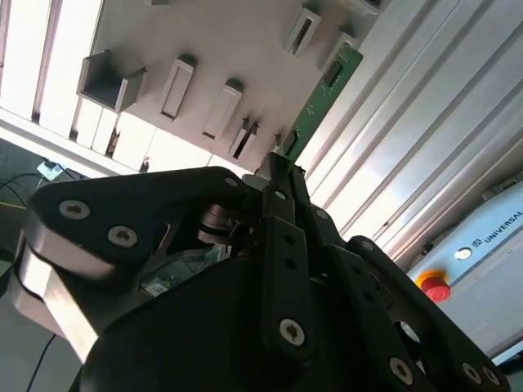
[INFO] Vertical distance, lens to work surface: 12 inches
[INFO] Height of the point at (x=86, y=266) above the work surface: 10 inches
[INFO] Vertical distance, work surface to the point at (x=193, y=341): 11 inches
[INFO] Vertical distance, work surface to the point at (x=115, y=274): 10 inches
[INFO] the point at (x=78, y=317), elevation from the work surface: 11 inches
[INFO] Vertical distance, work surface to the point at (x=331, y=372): 11 inches
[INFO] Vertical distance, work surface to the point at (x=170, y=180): 9 inches
